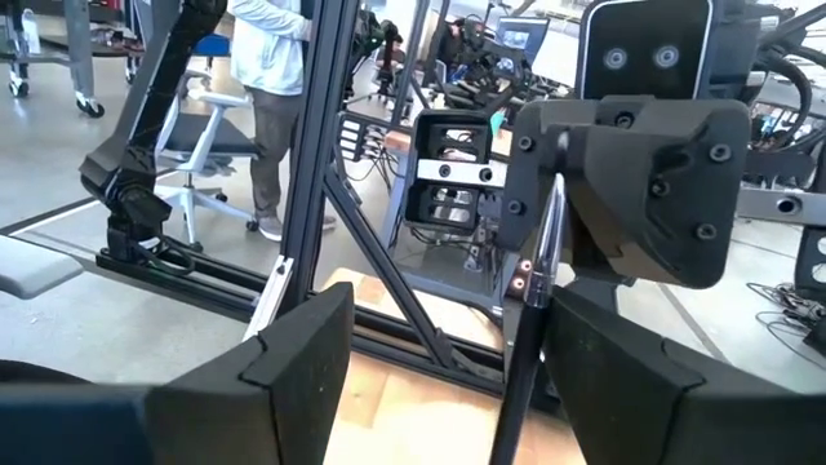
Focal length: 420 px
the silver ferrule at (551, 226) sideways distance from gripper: right: 2.1 centimeters
